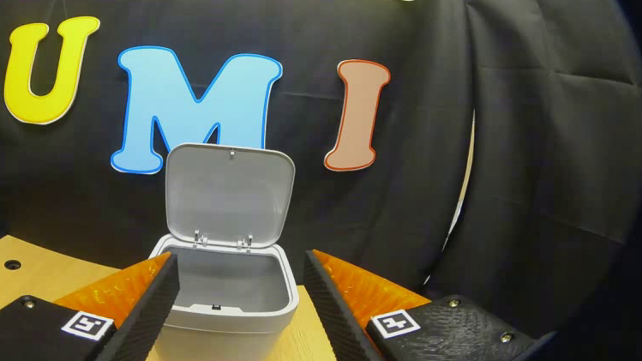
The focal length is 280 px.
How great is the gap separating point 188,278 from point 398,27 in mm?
813

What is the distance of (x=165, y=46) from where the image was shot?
1.362 feet

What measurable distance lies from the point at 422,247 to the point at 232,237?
22.25 inches

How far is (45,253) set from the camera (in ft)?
1.493

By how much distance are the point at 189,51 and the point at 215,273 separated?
49.3cm

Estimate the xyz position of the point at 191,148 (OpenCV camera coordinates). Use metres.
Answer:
(-0.172, -0.046, 0.333)

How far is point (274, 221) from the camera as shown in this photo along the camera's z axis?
423mm

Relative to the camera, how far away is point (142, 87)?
0.409m

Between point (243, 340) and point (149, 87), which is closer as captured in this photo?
point (243, 340)

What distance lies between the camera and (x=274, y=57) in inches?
19.95

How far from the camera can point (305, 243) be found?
2.298ft

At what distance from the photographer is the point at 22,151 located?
345mm

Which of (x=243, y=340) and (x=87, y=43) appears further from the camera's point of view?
(x=87, y=43)

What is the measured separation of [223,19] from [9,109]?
59.2cm

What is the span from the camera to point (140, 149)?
0.445 metres

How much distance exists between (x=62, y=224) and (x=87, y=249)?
0.103 meters

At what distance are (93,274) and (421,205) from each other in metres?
0.897

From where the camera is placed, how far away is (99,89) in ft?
1.259

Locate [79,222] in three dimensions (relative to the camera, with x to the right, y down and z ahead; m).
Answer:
(-0.566, 0.150, 0.467)

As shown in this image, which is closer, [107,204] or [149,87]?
[149,87]

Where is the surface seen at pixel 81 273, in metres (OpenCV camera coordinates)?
(-0.582, 0.321, 0.470)
